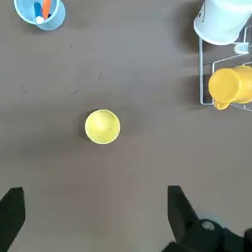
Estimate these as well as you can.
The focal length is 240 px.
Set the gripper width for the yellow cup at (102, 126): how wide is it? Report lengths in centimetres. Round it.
Roughly 8 centimetres
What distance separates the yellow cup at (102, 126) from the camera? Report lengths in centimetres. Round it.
Roughly 59 centimetres
